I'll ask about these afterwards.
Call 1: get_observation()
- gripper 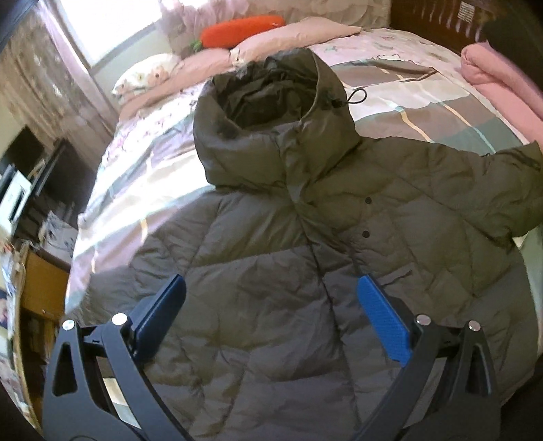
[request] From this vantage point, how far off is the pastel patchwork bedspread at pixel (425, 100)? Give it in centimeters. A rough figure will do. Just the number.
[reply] 38
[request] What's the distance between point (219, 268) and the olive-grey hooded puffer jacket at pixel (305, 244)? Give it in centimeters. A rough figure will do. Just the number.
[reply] 12
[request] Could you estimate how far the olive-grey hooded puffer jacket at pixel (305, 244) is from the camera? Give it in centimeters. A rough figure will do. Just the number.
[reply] 28
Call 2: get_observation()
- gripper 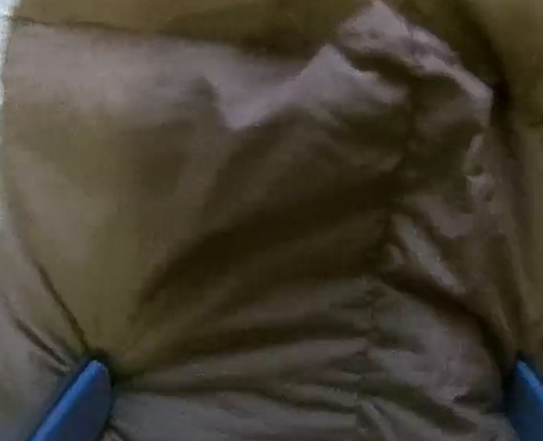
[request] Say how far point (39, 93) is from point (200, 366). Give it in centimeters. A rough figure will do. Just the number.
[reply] 8
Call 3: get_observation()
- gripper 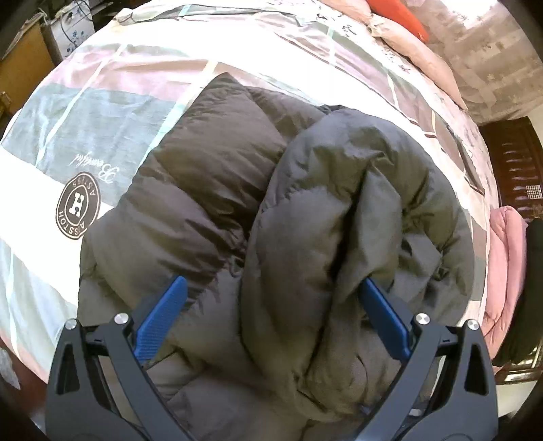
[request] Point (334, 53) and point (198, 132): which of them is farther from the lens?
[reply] point (334, 53)
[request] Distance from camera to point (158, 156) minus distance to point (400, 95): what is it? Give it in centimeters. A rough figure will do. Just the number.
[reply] -28
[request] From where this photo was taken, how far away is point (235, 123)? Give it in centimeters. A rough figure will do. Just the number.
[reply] 17
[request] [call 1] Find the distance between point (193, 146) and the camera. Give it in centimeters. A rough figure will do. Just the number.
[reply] 48
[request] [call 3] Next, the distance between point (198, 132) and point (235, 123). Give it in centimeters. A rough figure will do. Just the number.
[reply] 3
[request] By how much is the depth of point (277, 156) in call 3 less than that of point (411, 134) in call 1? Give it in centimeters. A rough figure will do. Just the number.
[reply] 16
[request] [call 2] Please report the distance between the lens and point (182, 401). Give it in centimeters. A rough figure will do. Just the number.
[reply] 11
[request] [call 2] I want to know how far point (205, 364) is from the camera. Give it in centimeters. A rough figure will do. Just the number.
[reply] 11
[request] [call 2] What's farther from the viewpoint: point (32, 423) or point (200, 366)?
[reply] point (200, 366)
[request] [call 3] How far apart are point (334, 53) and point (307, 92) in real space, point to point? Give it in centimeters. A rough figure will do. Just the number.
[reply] 21
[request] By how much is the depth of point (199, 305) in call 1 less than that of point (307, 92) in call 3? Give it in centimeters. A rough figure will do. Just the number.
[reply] 4
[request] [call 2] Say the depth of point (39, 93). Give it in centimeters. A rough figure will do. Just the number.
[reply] 11
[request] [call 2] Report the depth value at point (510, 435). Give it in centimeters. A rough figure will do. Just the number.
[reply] 10
